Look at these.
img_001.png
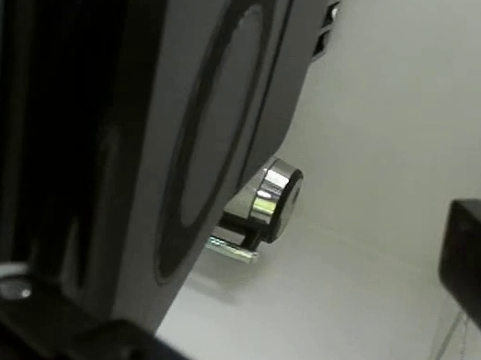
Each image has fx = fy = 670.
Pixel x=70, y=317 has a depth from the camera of 10 cm.
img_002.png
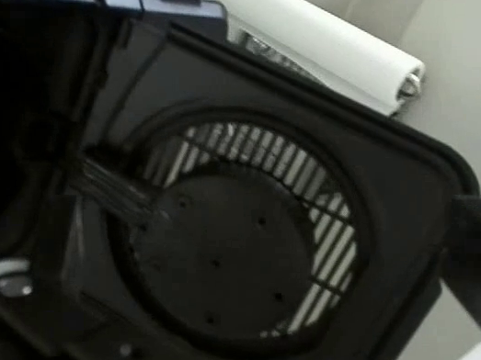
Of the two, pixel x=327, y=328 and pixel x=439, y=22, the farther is pixel x=439, y=22.
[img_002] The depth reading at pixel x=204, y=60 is 31 cm.
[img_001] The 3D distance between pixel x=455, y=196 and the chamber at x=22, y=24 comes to 111 cm.
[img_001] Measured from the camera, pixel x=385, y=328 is 110 cm away.
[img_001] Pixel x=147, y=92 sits 15 cm from the camera.
